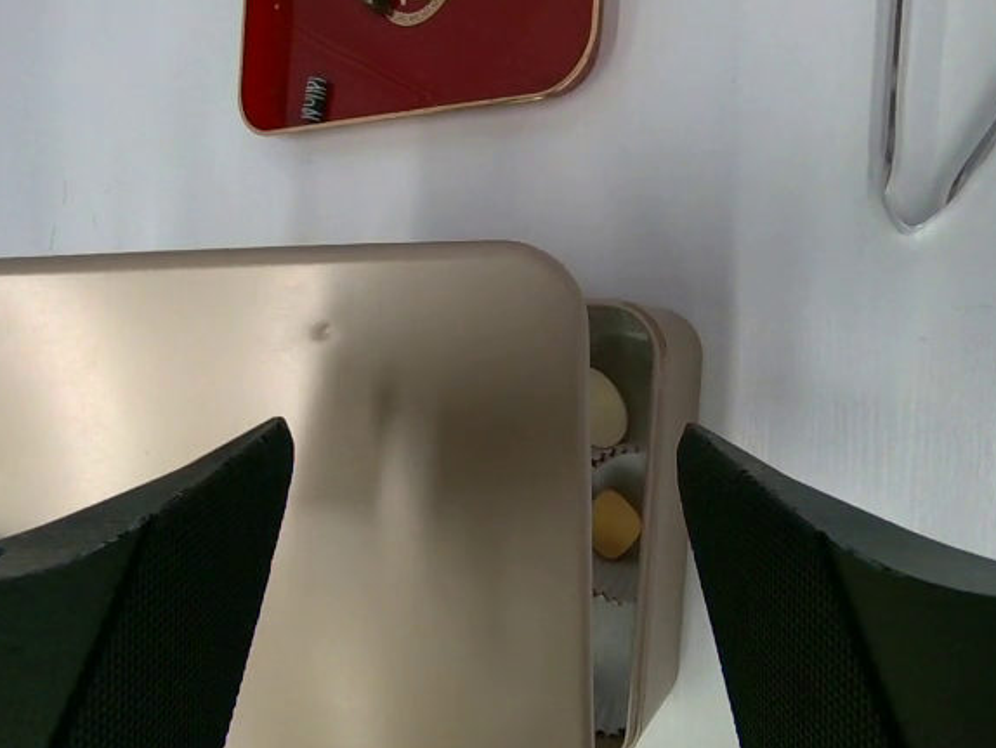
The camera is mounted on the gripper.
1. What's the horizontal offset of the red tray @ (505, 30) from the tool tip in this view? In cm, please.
right: 0.7
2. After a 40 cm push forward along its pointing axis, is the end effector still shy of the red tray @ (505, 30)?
No
